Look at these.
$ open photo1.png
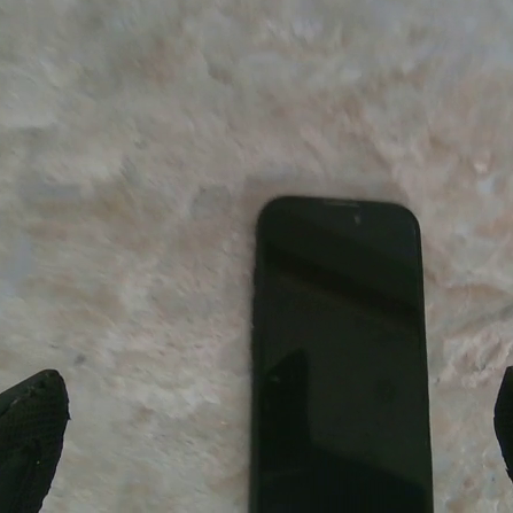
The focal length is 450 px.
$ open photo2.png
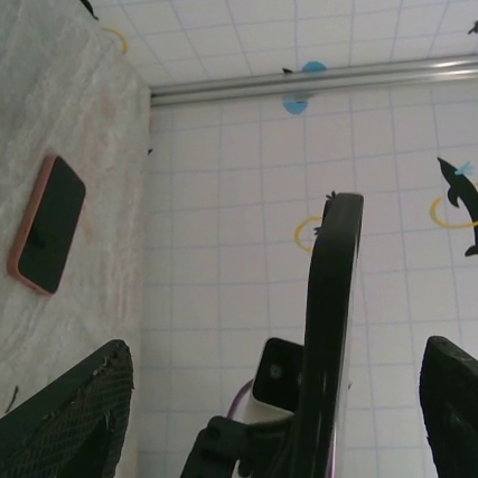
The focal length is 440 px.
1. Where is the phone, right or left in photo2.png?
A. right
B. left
A
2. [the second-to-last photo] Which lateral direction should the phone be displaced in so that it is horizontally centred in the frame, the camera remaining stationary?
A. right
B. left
B
